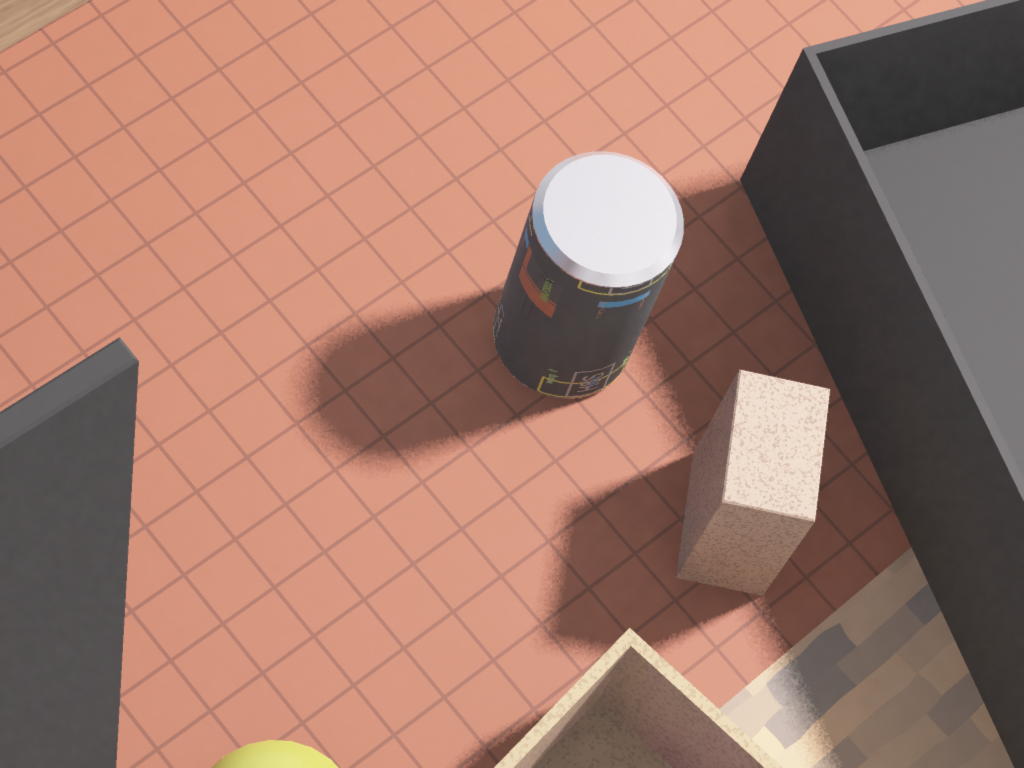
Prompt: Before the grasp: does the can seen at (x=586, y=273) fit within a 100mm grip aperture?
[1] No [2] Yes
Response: [2]

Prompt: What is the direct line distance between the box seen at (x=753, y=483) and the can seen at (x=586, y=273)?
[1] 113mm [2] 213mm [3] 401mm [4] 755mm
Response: [1]

